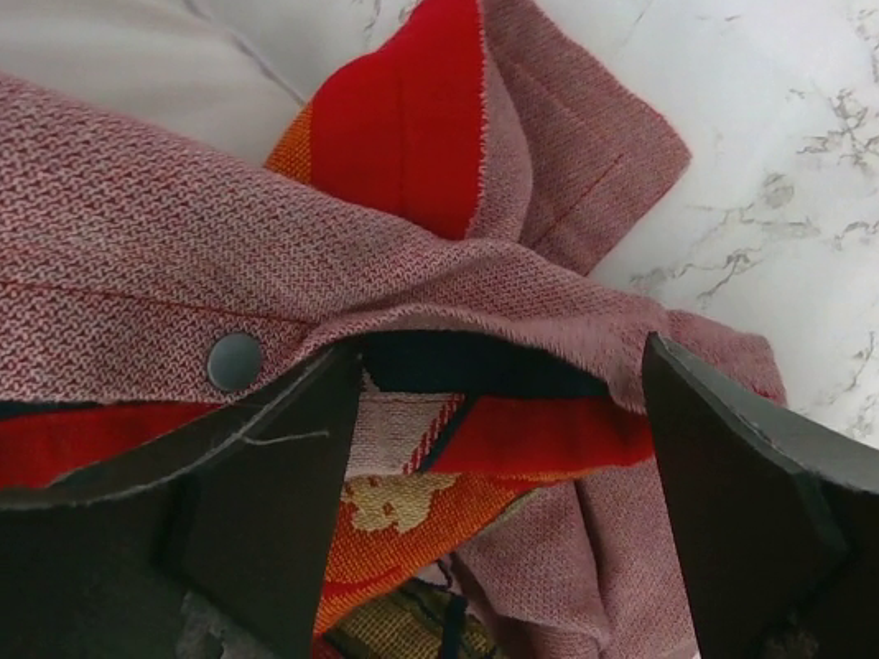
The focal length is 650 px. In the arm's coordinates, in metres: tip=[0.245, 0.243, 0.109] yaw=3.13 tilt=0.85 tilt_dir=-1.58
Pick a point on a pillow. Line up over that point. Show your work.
Pillow: at (94, 15)
Spot straight below the gripper: (499, 355)
Error right in the image ≈ -0.084 m
Error up in the image ≈ 0.074 m
Image right, in the arm's axes = (cos(yaw), sin(yaw)) = (cos(3.13), sin(3.13)) = (-1.000, 0.012)
Image up, in the arm's axes = (-sin(yaw), cos(yaw)) = (-0.012, -1.000)
Move = error right × image right + error up × image up = -0.084 × (-1.000, 0.012) + 0.074 × (-0.012, -1.000) = (0.083, -0.075) m
Target = tip + move = (0.245, 0.243) + (0.083, -0.075) = (0.328, 0.168) m
Distance to move = √(0.083² + (-0.075)²) = 0.112 m
Lined up already (within 0.02 m)? 0.112 ≥ 0.02, so no
